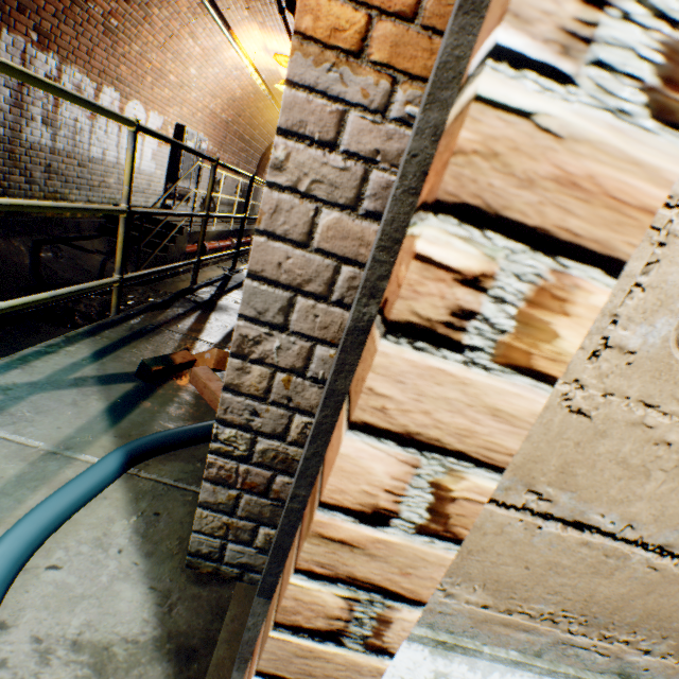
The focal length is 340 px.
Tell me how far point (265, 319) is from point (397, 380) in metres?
0.49

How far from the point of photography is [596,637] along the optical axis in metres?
0.89

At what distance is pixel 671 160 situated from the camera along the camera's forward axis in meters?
0.27

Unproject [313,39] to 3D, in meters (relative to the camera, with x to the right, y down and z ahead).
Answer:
(-0.05, -0.53, 0.60)

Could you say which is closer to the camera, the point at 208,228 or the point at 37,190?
the point at 37,190

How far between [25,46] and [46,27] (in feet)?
1.29

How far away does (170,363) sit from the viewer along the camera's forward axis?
1881 millimetres

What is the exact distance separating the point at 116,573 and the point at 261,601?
45 cm

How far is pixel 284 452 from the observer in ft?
2.89

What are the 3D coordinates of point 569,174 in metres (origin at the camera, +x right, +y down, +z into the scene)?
(0.19, -0.13, 0.27)

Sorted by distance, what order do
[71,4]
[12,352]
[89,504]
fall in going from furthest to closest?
[71,4] → [12,352] → [89,504]

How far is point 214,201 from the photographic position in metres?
11.2

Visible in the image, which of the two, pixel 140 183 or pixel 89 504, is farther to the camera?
pixel 140 183

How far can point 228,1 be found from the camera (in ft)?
18.5

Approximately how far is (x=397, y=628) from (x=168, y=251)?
7148 mm

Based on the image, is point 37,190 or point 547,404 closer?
point 547,404

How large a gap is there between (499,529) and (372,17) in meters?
1.06

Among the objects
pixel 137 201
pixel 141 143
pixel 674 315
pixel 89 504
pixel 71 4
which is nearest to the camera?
pixel 674 315

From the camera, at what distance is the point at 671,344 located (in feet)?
2.07

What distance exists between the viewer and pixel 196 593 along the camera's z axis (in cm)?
97

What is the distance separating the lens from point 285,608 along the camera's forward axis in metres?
0.45

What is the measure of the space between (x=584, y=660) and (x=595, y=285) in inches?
46.9

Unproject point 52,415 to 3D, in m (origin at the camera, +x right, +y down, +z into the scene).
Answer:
(-1.18, 0.31, 1.40)
